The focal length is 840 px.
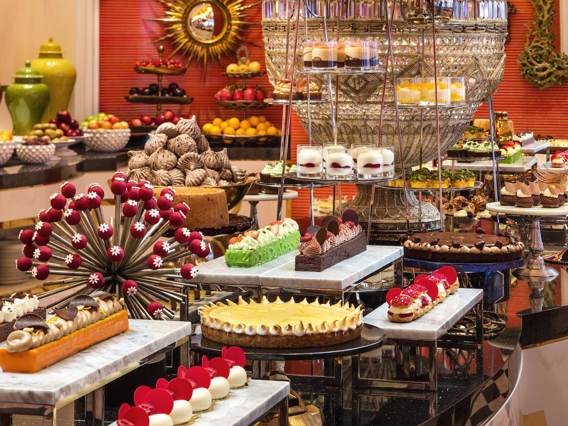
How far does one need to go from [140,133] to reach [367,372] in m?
6.18

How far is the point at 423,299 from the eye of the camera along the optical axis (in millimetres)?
2850

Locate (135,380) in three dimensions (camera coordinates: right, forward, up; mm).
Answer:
(-411, 2341, -465)

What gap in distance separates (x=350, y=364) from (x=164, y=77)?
23.3ft

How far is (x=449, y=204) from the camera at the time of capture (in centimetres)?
615

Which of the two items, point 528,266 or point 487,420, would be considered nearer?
point 487,420

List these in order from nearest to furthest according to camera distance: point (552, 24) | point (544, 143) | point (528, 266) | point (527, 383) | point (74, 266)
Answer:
1. point (74, 266)
2. point (527, 383)
3. point (528, 266)
4. point (544, 143)
5. point (552, 24)

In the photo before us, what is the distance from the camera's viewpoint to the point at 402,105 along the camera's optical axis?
4.34 m

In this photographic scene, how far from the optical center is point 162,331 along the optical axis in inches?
81.7

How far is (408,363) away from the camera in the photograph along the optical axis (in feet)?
9.91

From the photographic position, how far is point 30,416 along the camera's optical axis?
2237 millimetres

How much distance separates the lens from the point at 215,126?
8885 mm

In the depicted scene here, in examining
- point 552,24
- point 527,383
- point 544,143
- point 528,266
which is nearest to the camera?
point 527,383

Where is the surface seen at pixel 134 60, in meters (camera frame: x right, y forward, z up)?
(-1.69, 9.51, 1.72)

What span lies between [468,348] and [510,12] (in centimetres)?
663

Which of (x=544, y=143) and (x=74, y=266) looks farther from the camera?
(x=544, y=143)

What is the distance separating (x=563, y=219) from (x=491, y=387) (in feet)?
12.3

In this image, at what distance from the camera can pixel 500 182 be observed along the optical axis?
271 inches

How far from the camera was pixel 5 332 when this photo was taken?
2.06 metres

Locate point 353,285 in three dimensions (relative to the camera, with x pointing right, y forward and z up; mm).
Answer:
(242, 2919, -251)

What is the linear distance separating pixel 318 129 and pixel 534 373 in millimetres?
2243

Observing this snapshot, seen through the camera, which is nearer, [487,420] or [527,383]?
[487,420]

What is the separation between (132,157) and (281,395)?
2.52 metres
